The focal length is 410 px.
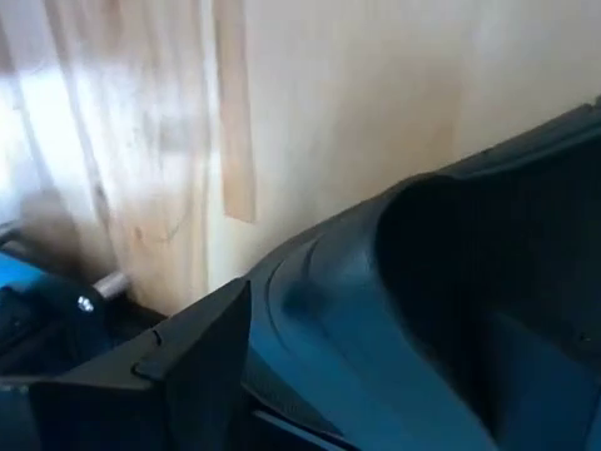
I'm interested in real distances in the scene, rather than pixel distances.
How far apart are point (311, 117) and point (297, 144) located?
12mm

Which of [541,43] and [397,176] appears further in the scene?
[397,176]

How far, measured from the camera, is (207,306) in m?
0.086

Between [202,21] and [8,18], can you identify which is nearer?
[202,21]

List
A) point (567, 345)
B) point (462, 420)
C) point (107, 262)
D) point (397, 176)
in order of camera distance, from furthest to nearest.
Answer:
point (107, 262), point (397, 176), point (462, 420), point (567, 345)

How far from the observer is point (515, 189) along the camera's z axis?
10.9 centimetres

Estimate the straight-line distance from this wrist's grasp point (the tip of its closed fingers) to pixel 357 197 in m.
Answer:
0.048

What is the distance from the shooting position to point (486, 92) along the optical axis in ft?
0.368

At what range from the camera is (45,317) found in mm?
242

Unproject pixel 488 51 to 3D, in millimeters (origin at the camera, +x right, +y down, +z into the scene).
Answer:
(51, -47, 108)

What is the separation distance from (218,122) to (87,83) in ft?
0.219

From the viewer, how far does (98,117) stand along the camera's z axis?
0.604ft

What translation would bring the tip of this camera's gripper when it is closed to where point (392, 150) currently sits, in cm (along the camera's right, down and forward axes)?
(1.4, -4.5, 2.4)

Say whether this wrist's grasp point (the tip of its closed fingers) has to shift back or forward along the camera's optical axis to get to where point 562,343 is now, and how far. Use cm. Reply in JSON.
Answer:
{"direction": "back", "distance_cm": 4.2}

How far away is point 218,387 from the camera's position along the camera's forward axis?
80 mm

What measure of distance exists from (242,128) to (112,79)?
0.207ft

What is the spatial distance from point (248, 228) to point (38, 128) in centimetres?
12.2

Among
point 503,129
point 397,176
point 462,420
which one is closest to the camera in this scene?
point 462,420

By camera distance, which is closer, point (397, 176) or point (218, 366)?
point (218, 366)

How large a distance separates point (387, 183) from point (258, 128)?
0.051 metres

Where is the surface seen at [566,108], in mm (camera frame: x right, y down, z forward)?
(72, -32, 105)

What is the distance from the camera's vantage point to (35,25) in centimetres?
17.6

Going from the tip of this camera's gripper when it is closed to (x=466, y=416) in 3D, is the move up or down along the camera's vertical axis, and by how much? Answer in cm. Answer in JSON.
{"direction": "down", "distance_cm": 2.3}

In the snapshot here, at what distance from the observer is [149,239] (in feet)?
0.680

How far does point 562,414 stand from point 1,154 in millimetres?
276

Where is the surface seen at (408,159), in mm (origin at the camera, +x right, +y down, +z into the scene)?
(35, -22, 131)

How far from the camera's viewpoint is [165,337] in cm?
7.1
